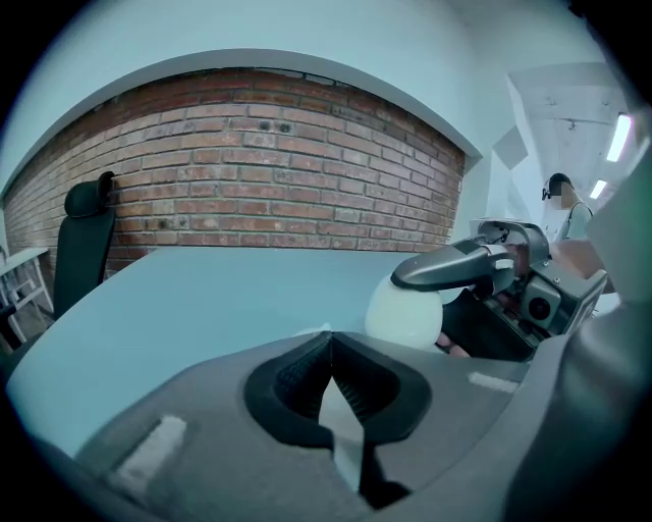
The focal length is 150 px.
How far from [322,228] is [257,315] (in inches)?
17.08

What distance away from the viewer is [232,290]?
282 mm

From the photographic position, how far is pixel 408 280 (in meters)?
0.109

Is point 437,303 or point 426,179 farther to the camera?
point 426,179

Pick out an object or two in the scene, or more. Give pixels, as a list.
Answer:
- ceiling strip light (618, 138)

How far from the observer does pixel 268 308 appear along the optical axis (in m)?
0.252

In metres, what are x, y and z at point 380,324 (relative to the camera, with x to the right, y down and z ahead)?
(0.040, 0.051, 0.108)

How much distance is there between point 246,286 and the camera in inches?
11.89

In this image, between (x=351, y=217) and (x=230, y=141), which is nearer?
(x=230, y=141)

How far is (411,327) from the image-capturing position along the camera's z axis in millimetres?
96

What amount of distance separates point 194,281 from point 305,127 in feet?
1.927

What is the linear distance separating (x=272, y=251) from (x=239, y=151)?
1.215ft

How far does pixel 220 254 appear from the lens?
440 millimetres

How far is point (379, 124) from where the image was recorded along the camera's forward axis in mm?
507

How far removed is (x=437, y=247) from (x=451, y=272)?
958mm

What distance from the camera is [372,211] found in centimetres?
63.4

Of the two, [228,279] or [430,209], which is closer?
[228,279]

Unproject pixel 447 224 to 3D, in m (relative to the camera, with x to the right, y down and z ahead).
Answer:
(0.758, -0.207, 0.812)
